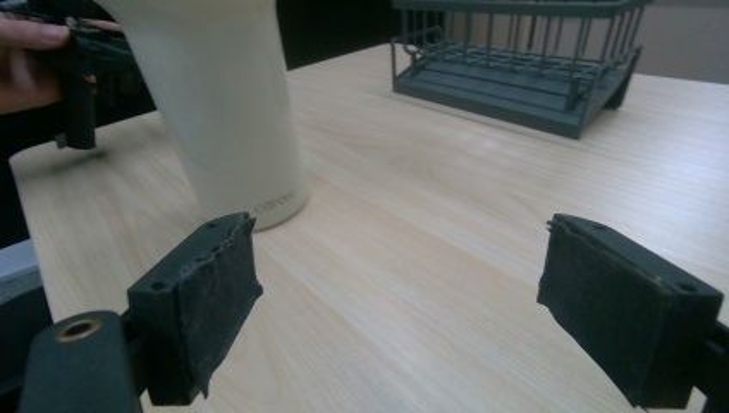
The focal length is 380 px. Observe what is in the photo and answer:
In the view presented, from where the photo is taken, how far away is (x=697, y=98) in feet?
1.271

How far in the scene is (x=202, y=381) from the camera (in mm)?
70

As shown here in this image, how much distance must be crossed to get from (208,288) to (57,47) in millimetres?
340

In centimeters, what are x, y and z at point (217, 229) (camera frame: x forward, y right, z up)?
(8.8, -3.5, -0.6)

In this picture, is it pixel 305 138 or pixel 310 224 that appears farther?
pixel 305 138

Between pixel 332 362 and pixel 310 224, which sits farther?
pixel 310 224

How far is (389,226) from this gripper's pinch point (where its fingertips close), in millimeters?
136

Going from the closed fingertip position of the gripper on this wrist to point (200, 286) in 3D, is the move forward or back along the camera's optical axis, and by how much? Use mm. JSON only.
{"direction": "back", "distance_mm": 41}

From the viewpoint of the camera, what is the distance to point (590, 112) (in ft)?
1.083

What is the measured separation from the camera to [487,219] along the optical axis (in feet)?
0.807

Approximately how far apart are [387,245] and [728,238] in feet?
0.648

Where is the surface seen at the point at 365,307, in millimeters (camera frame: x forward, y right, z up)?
(193, 1, -52)

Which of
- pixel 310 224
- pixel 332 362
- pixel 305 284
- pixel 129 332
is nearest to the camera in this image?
pixel 129 332

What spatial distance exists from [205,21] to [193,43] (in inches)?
0.49

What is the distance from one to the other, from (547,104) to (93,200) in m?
0.411

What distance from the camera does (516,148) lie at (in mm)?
325

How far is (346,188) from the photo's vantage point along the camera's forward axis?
0.291m

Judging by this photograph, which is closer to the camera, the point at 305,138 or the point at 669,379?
the point at 669,379

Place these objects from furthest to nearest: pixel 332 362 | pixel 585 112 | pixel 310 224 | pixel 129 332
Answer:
1. pixel 585 112
2. pixel 310 224
3. pixel 332 362
4. pixel 129 332

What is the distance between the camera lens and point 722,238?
21.6 centimetres

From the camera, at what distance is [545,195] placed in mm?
265

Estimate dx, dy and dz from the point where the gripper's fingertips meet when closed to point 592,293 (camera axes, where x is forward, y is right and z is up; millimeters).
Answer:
(-32, 41, -12)

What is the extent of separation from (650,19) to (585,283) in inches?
68.98

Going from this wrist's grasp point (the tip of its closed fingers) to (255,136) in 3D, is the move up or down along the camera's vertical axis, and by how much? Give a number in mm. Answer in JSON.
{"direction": "up", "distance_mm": 48}

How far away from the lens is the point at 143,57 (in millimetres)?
193

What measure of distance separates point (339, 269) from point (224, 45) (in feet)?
0.441

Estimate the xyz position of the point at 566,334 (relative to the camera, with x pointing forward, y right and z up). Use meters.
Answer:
(0.172, 0.094, -0.059)
